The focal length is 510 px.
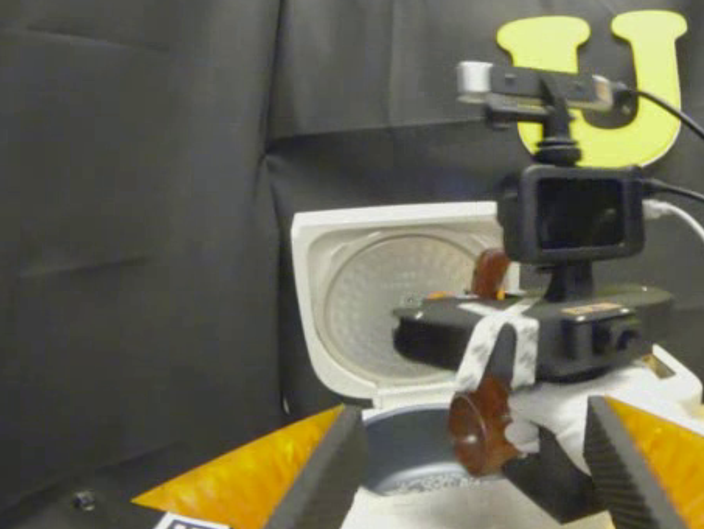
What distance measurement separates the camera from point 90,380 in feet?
2.537

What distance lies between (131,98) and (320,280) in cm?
57.0

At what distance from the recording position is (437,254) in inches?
22.03

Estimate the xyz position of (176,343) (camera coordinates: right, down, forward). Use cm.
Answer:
(-34.1, 17.8, 90.8)

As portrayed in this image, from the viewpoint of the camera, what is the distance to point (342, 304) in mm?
579

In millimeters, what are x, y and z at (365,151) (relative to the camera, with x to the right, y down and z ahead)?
(24, -256, 979)

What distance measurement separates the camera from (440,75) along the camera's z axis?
904 mm

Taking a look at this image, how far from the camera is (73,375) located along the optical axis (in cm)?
74.7

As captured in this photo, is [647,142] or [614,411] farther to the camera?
[647,142]

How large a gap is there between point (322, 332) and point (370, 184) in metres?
0.485

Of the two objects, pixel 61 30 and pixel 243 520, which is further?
pixel 61 30

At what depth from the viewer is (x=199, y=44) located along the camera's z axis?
89.5cm

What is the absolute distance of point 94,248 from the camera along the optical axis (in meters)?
0.781

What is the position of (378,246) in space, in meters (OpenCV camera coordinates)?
(0.029, -0.022, 0.546)

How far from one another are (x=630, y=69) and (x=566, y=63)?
0.123 meters

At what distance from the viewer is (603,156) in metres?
0.767

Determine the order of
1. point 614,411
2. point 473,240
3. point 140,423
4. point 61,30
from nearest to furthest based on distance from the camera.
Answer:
point 614,411 < point 473,240 < point 61,30 < point 140,423

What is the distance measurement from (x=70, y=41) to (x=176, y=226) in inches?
17.00

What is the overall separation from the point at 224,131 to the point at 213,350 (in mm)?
497

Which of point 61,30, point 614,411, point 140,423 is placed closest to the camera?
point 614,411

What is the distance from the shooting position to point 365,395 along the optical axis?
0.650 metres

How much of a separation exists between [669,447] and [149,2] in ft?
3.414

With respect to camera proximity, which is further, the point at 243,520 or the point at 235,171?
the point at 235,171
